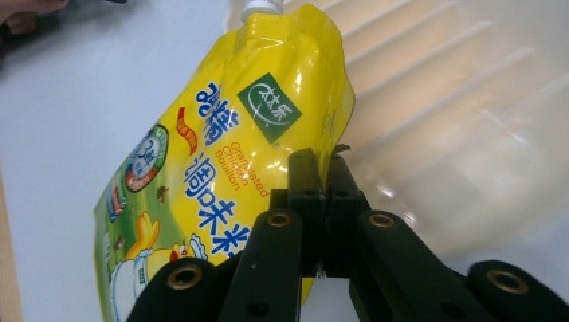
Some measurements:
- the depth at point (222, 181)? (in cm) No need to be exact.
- 11 centimetres
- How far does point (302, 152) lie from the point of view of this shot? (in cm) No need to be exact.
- 11 centimetres
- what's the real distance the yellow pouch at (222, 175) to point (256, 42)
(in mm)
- 62 millimetres
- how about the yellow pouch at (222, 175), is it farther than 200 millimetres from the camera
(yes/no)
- no
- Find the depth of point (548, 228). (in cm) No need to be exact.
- 18 centimetres
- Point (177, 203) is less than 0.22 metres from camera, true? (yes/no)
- yes
